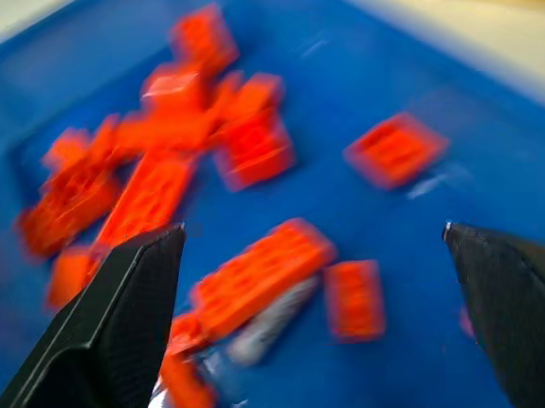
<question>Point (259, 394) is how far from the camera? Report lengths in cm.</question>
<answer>15.1 centimeters</answer>
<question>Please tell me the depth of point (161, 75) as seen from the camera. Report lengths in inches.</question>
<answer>9.0 inches</answer>
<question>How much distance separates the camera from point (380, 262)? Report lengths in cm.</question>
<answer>16.7 centimeters</answer>
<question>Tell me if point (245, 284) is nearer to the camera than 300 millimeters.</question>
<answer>Yes</answer>
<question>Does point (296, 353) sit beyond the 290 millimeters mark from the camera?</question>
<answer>No</answer>
